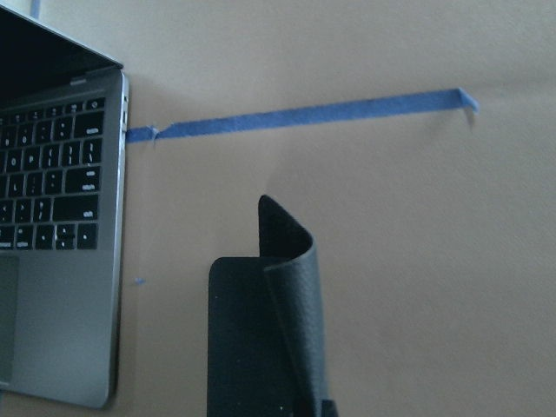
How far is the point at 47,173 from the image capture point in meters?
0.279

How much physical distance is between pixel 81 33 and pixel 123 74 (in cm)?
6.6

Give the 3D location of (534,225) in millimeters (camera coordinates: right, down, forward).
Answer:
(111, 8, 174)

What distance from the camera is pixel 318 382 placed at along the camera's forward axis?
5.61 inches

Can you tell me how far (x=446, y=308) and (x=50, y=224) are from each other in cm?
25.0

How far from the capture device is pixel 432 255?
18.8 centimetres

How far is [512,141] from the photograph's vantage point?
18.2cm

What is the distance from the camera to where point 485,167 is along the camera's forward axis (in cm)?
18.4

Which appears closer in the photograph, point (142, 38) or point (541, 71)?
point (541, 71)

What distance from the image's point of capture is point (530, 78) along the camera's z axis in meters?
0.182

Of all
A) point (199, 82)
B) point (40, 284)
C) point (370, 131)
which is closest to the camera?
point (370, 131)

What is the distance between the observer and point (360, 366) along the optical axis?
19.4cm

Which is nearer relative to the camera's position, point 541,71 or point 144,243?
point 541,71

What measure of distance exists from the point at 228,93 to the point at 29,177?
16.1cm

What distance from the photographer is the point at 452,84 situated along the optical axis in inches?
7.63

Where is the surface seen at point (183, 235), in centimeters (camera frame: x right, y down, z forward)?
(-5.7, 1.7, 24.0)

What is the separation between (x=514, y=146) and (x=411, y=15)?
0.084 meters

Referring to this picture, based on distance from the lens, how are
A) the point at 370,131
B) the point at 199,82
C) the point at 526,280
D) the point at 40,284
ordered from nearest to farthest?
the point at 526,280 → the point at 370,131 → the point at 199,82 → the point at 40,284

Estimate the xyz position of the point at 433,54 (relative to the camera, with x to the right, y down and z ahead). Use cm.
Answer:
(7.6, -7.6, 19.9)

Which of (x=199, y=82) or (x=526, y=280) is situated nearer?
(x=526, y=280)

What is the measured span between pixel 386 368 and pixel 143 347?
5.62 inches

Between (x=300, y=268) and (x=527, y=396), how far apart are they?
0.116m

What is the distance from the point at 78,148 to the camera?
0.270 metres
